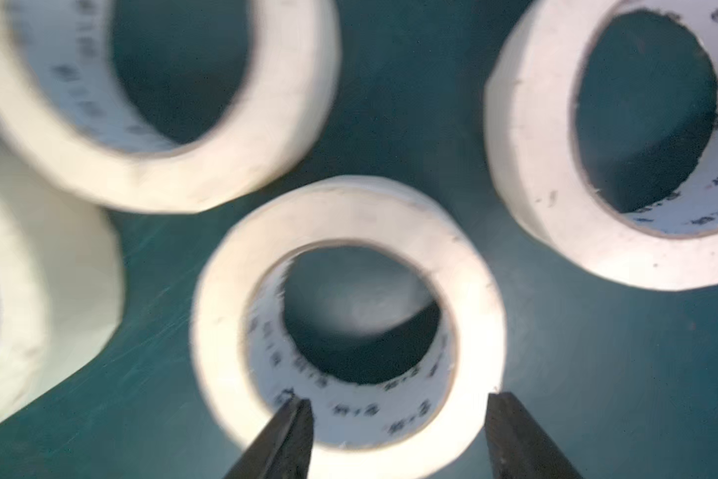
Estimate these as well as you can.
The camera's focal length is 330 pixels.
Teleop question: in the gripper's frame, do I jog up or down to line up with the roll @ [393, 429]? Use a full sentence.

To aim directly at the roll @ [393, 429], the end effector must shift, in its own frame, down.

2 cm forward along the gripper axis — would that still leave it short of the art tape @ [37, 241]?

yes

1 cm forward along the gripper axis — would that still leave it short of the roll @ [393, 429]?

yes

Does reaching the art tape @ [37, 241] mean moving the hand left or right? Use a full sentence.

Relative to the gripper, the art tape @ [37, 241] is on the left.

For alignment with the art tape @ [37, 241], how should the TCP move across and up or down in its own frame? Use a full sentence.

To line the gripper up with the art tape @ [37, 241] in its own frame, it should move 13.0 cm left and 3.3 cm up.

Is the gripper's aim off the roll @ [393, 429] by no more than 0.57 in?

no

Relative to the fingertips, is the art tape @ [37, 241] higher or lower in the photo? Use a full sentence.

In the photo, the art tape @ [37, 241] appears higher than the fingertips.

